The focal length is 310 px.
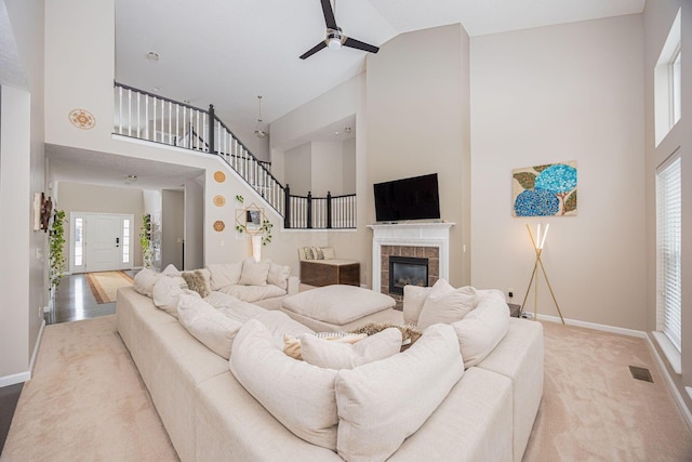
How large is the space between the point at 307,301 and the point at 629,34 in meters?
5.15

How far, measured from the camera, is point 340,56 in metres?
5.93

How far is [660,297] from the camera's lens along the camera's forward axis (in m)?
3.27

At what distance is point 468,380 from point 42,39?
5.65 meters

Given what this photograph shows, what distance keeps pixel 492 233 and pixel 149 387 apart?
4696 mm

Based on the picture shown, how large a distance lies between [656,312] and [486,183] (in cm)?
253

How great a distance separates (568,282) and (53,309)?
26.2 feet

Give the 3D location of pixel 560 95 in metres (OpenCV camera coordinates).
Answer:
(2.97, -1.87, 4.26)

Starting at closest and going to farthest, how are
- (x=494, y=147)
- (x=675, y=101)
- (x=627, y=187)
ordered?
(x=675, y=101)
(x=627, y=187)
(x=494, y=147)

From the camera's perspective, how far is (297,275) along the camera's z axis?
7461 millimetres

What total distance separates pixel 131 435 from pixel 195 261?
6.30 meters

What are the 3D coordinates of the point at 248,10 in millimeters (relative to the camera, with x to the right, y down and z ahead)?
(-1492, -3364, 4691)

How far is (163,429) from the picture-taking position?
2016 millimetres

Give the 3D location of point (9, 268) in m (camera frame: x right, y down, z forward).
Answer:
(-2.91, 0.33, 2.66)

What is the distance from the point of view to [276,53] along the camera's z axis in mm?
5797

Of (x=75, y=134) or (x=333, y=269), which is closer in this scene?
(x=75, y=134)

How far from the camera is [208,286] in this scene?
4.43m

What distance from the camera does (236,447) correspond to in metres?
1.09

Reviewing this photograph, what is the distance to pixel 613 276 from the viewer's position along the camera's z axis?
3.95 m

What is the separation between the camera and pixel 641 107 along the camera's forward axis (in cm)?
377

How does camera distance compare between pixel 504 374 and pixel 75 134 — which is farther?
pixel 75 134

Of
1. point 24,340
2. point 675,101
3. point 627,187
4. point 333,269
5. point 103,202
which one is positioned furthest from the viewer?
point 103,202

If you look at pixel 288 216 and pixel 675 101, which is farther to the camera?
pixel 288 216
